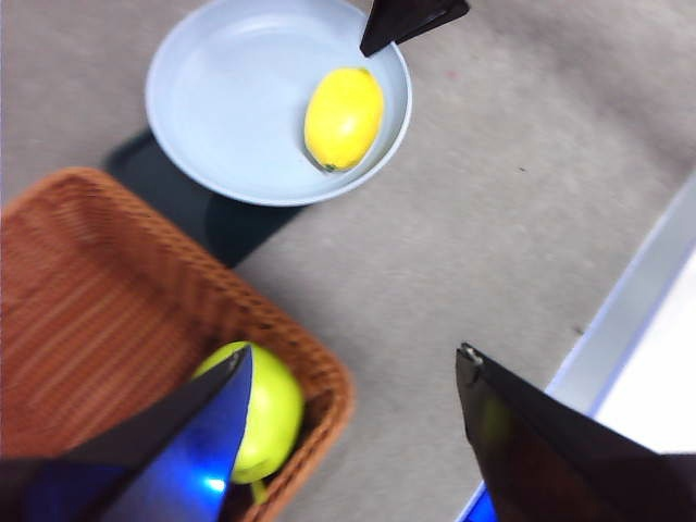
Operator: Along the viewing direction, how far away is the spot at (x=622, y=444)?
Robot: Maybe 7.2 centimeters.
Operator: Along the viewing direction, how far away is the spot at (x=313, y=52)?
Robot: Maybe 50.3 centimeters.
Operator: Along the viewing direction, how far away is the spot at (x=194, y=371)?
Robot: Maybe 37.6 centimeters.
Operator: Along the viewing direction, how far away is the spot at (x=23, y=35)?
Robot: Maybe 53.5 centimeters.
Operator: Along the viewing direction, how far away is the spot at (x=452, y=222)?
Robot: Maybe 45.0 centimeters.
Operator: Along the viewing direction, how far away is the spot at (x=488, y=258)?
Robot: Maybe 43.5 centimeters.
